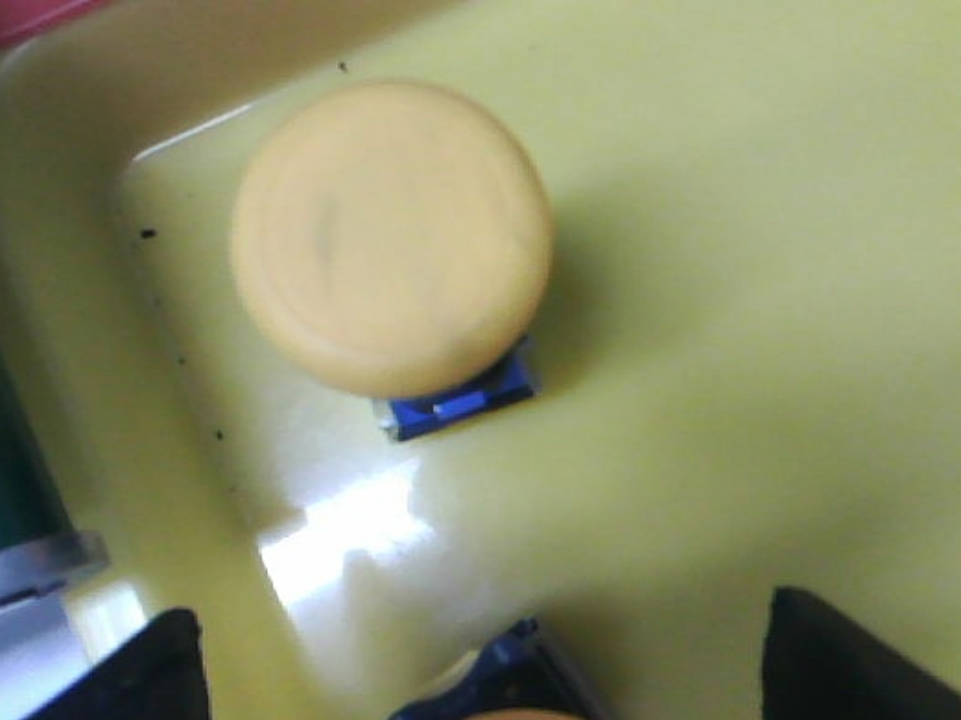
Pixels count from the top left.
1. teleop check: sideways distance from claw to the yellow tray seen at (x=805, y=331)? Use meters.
Right by 0.063 meters
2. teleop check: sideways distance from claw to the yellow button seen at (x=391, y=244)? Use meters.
Left by 0.011 meters
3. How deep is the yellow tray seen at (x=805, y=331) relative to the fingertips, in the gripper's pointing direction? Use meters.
0.074 meters
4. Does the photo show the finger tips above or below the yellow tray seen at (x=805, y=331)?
Below
